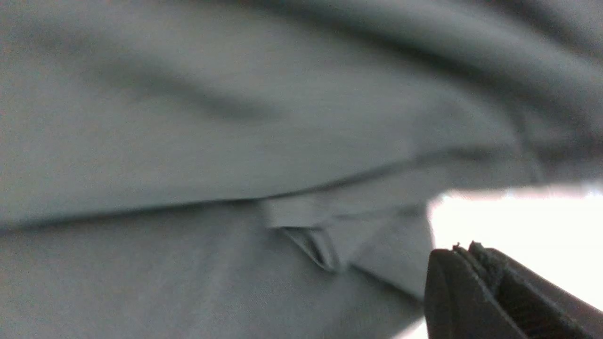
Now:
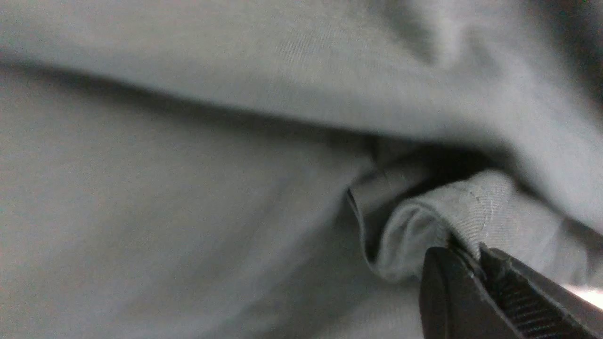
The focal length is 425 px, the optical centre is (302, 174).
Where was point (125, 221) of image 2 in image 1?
[112, 300]
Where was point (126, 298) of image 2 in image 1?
out of view
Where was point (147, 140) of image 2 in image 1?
[109, 236]
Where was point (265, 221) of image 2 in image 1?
[217, 268]
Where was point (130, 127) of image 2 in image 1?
[94, 231]
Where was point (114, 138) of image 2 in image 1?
[85, 243]
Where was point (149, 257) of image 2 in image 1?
[139, 321]
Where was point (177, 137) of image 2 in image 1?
[129, 227]
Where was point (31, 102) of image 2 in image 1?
[24, 238]
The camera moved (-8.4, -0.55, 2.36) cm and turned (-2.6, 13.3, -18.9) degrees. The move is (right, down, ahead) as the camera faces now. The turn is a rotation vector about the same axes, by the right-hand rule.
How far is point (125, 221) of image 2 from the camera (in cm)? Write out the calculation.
Match in image 1: (112, 300)
Lens distortion: small
With the camera's turn undone = (112, 300) rotated by (2.6, -13.3, 18.9) degrees = (-53, 202)
Parallax in x = -53 − 125 = -178 px
Pixels from centre = -53 − 302 = -355 px
Depth = (focal length × move right − pixels from centre × move ahead) / parallax = (425 × (-8.4) − (-355) × 2.36) / (-178) = (-3570 − (-837.8)) / (-178) = -2732.2 / (-178) = 15.3 cm
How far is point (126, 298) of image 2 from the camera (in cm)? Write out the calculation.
Match in image 1: out of view, so can't triangulate
Depth ≈ 16.1 cm
